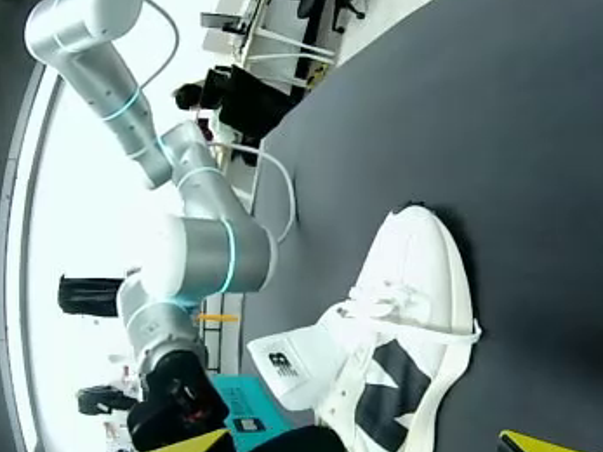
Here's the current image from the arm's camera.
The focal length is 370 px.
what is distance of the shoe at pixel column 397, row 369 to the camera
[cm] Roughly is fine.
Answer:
approximately 26 centimetres
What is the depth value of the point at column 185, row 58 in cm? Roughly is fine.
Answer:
approximately 325 centimetres
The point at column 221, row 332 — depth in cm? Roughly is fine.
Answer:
approximately 331 centimetres
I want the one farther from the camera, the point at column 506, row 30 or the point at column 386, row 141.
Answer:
the point at column 386, row 141
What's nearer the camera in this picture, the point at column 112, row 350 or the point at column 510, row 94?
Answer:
the point at column 510, row 94
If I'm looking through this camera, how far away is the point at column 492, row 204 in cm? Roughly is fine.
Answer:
approximately 27 centimetres
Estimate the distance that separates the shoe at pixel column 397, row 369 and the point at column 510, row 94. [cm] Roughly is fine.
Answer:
approximately 25 centimetres
